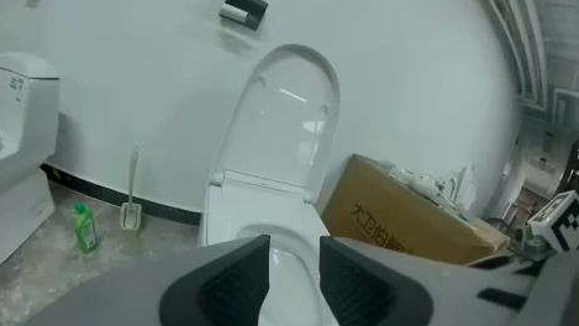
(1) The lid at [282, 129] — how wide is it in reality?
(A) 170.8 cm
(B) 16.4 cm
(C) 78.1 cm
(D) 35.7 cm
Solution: (D) 35.7 cm
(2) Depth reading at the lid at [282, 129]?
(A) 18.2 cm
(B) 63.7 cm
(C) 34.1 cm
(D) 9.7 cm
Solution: (B) 63.7 cm
